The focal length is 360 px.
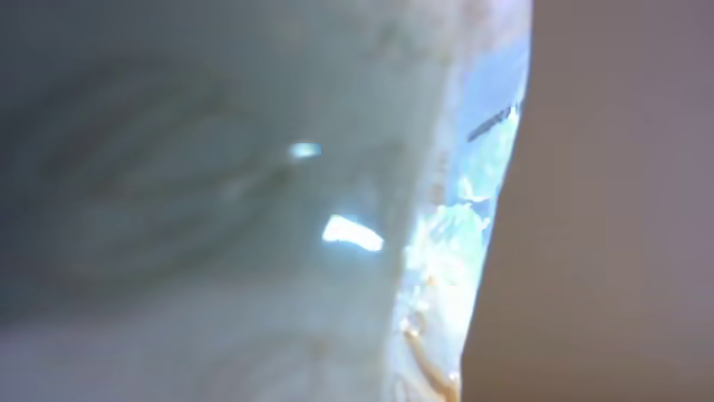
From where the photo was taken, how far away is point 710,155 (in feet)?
0.788

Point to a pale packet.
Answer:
(223, 223)
